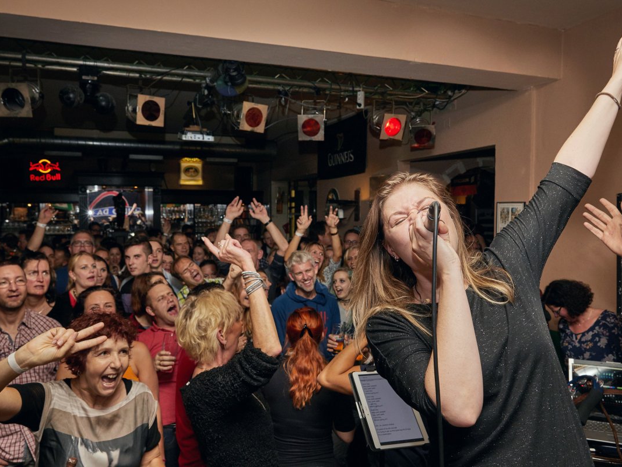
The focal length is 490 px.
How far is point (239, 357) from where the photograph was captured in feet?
5.47

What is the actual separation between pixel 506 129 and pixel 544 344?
444cm

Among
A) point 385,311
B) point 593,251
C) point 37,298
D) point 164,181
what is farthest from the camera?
point 164,181

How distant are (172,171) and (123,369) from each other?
1223 cm

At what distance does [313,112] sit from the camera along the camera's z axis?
215 inches

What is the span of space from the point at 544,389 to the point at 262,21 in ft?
9.86

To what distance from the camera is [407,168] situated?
273 inches

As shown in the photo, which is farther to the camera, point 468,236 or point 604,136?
point 468,236

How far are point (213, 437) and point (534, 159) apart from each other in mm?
4000

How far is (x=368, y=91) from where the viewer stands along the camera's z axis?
5.50 m

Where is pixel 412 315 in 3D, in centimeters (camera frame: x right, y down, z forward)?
(21, 17, 102)

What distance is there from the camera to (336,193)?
8.81 meters

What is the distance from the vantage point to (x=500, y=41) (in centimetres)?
399

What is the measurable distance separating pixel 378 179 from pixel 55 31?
516 cm

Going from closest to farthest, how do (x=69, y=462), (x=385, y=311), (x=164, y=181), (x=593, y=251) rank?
(x=385, y=311) → (x=69, y=462) → (x=593, y=251) → (x=164, y=181)

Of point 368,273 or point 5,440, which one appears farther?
point 5,440

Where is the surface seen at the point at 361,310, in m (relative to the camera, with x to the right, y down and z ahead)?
(0.13, 0.19, 1.22)

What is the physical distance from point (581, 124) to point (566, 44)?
3.71 m

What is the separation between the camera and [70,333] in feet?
4.36

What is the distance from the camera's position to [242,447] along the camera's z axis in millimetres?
1731

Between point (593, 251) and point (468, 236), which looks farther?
point (593, 251)

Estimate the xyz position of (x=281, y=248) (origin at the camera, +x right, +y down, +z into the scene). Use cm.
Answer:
(-29, 15, 473)

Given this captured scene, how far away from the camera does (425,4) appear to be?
3648 mm
